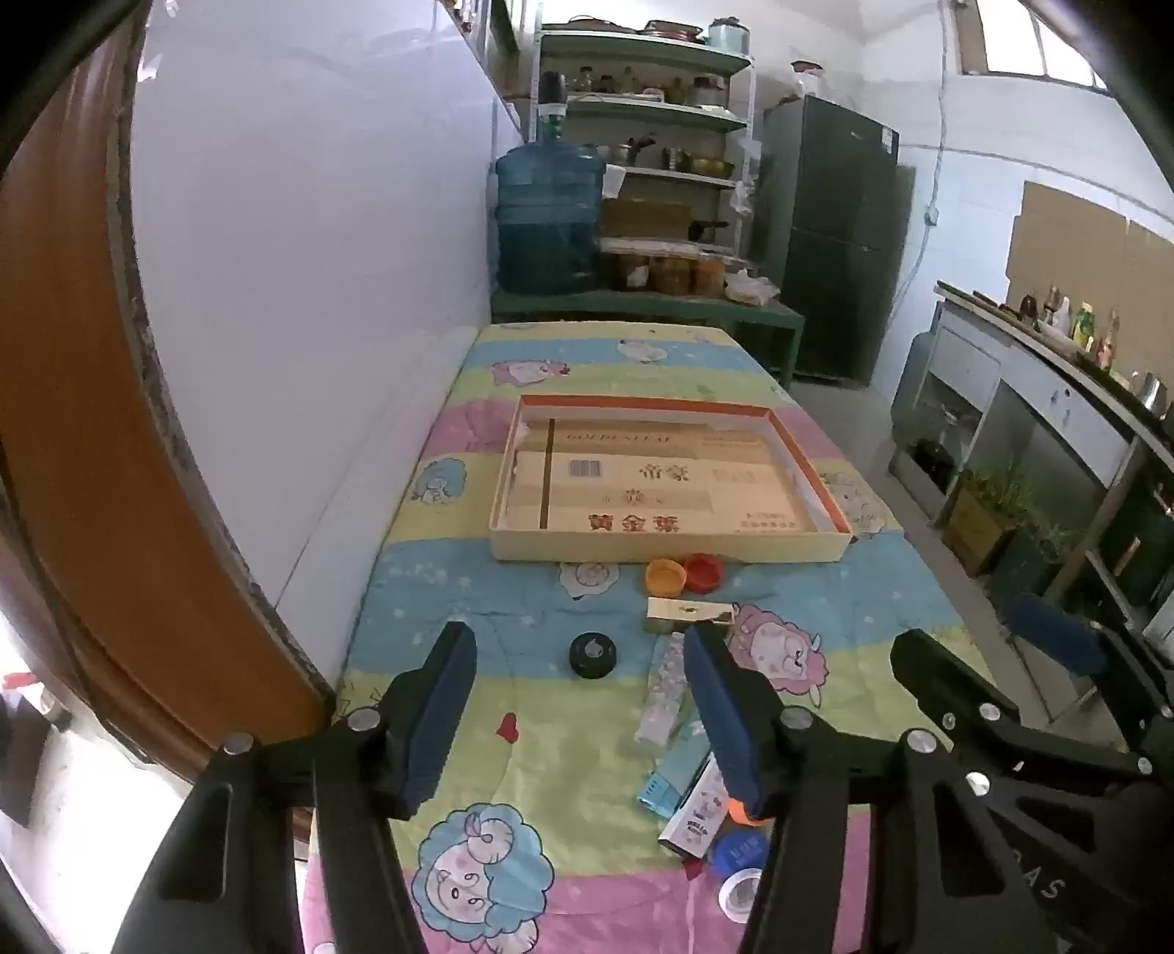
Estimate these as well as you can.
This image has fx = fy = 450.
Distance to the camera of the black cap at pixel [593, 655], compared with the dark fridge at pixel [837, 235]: closer.
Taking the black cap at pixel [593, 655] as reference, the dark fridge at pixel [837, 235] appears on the right side in the photo.
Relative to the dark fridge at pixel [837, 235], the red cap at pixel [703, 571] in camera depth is closer.
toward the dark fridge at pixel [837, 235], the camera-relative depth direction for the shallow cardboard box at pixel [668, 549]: farther
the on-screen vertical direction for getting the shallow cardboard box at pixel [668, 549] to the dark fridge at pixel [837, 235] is up
